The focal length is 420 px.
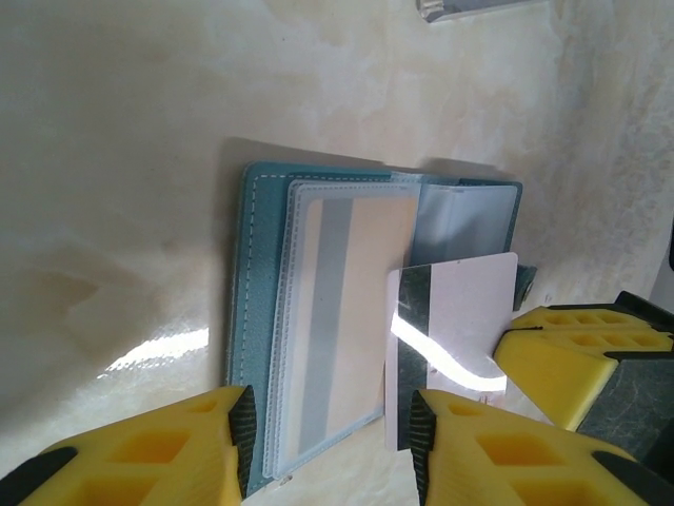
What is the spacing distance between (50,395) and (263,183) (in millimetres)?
69

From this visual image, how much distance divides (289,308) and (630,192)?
37.7 centimetres

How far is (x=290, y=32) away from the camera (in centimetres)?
10.5

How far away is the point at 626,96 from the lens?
0.944 ft

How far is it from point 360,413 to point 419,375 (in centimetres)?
2.9

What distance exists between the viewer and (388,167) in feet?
0.471

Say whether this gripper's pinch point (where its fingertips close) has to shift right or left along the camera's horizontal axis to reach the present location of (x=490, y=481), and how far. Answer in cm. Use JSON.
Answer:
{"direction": "right", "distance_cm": 2.1}

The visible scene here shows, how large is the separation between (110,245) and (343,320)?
0.258 ft

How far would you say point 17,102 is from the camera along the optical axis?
0.073 m

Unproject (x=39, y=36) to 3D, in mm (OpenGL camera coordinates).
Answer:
(-52, 39, -73)

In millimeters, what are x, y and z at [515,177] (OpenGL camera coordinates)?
(95, 40, -210)

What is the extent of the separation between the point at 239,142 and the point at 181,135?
0.015 metres

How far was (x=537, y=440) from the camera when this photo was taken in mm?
68

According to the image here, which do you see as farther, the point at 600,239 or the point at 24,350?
the point at 600,239

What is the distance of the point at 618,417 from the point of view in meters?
0.151

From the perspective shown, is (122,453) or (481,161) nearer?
(122,453)

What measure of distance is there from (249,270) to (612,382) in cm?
13.4

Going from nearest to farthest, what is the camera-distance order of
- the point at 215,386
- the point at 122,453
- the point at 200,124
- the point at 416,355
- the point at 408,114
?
the point at 122,453 < the point at 200,124 < the point at 215,386 < the point at 408,114 < the point at 416,355

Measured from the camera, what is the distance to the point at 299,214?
0.385 feet

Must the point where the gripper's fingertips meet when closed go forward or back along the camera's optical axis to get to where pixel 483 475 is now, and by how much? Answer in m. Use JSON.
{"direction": "back", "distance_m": 0.037}

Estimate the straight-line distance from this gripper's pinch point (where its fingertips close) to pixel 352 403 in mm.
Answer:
72

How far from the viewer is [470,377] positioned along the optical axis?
17.7cm

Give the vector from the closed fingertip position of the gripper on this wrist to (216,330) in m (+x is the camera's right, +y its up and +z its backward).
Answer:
(-0.032, 0.014, -0.022)

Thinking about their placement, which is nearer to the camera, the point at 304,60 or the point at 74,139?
the point at 74,139

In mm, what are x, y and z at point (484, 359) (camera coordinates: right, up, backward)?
(66, -44, -176)

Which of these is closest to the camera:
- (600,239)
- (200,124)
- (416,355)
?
(200,124)

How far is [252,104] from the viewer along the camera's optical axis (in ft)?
0.339
